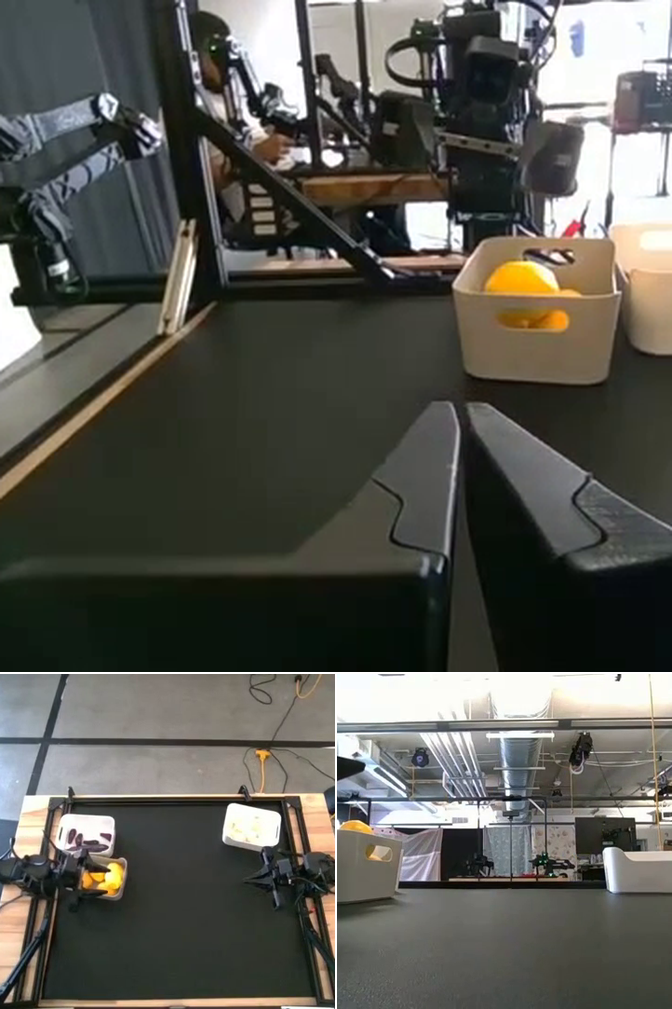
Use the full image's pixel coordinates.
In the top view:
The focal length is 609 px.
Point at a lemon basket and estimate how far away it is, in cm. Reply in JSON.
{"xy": [538, 337], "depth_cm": 51.1}
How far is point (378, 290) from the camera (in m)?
0.785
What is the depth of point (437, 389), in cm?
52.1
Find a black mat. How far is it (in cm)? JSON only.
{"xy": [286, 404], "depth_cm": 51.6}
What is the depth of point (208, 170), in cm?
76.5
